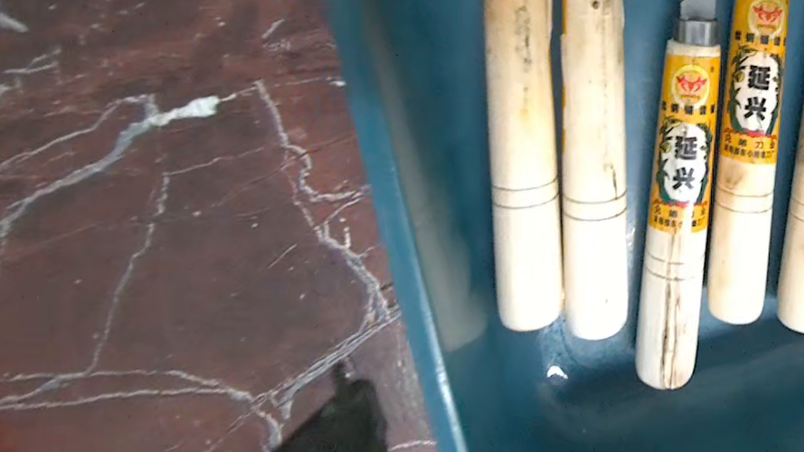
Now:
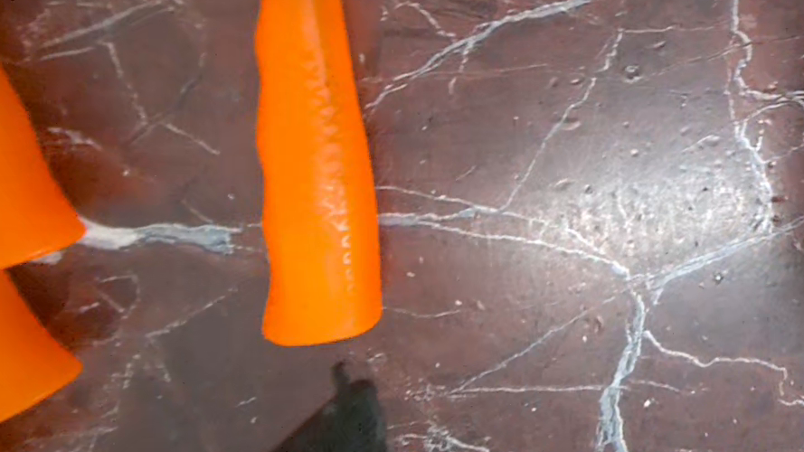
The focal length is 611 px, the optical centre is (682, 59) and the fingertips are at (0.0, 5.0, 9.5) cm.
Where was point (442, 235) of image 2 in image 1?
[30, 413]
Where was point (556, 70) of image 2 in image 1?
[107, 227]
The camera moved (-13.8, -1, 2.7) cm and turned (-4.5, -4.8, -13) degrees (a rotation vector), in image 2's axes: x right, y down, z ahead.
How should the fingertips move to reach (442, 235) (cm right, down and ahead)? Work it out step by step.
Match in image 1: (30, 413)
Lens distortion: small
With the camera's turn undone = (30, 413) rotated by (4.5, 4.8, 13) degrees = (98, 196)
Disparity in x = 98 - 442 = -344 px
Pixels from centre = 98 - 682 = -584 px
Depth = (focal length · move right - pixels from centre · move ahead) / disparity = (611 · (-13.8) - (-584) · 2.7) / (-344) = (-8431.8 - (-1576.8)) / (-344) = -6855 / (-344) = 19.9 cm
Right of the camera ≈ -7.8 cm
Down from the camera ≈ 5.4 cm
Offset = (right, down, depth) - fingertips = (-7.8, 5.4, 19.9) - (0.0, 5.0, 9.5) = (-7.8, 0.4, 10.4) cm
Between the fingers? no
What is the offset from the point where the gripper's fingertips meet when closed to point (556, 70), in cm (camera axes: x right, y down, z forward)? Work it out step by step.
Match in image 1: (107, 227)
Lens distortion: small
With the camera's turn undone = (107, 227) rotated by (4.5, 4.8, 13) degrees = (186, 50)
Disparity in x = 186 - 556 = -370 px
Pixels from centre = 186 - 682 = -496 px
Depth = (focal length · move right - pixels from centre · move ahead) / disparity = (611 · (-13.8) - (-496) · 2.7) / (-370) = (-8431.8 - (-1339.2)) / (-370) = -7092.6 / (-370) = 19.2 cm
Right of the camera = (x - centre x) · depth / focal length = (556 - 682) · 19.2 / 611 = -4.0 cm
Down from the camera = (y - centre y) · depth / focal length = (70 - 59) · 19.2 / 611 = 0.3 cm
Offset = (right, down, depth) - fingertips = (-4.0, 0.3, 19.2) - (0.0, 5.0, 9.5) = (-4.0, -4.7, 9.7) cm
Between the fingers? no
